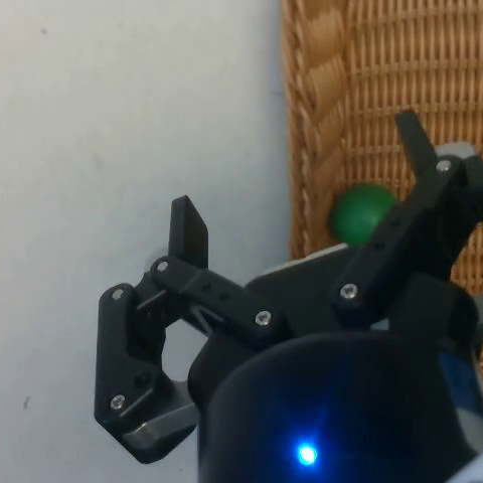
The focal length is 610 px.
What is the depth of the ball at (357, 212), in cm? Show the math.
Actual size: about 4.1 cm
Edge pixels: (338, 239), (377, 185)
Size in pixels = sqrt((377 - 338)^2 + (239 - 185)^2) = 67 px
Depth = focal length * actual size / size in pixels = 610 * 4.1 / 67 = 37.3 cm
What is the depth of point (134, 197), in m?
0.425
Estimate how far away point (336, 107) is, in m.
0.360
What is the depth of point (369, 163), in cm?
39.0
